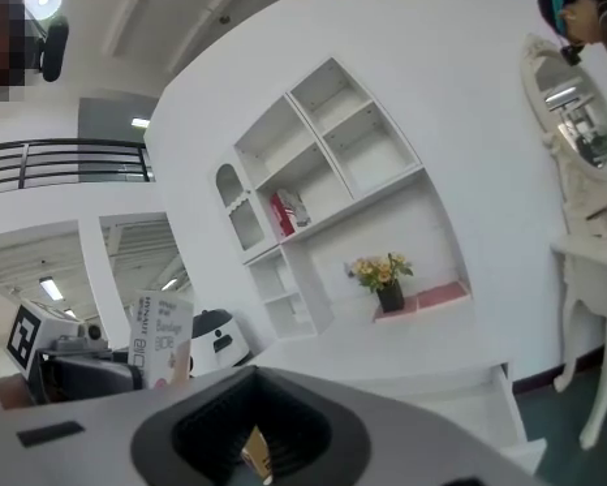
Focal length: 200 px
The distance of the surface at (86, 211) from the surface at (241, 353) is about 2.0 m.
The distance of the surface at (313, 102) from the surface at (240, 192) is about 0.7 m.
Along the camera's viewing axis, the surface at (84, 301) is 2.8 m out.
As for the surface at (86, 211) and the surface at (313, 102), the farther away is the surface at (86, 211).
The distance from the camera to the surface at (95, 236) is 1.2 m.
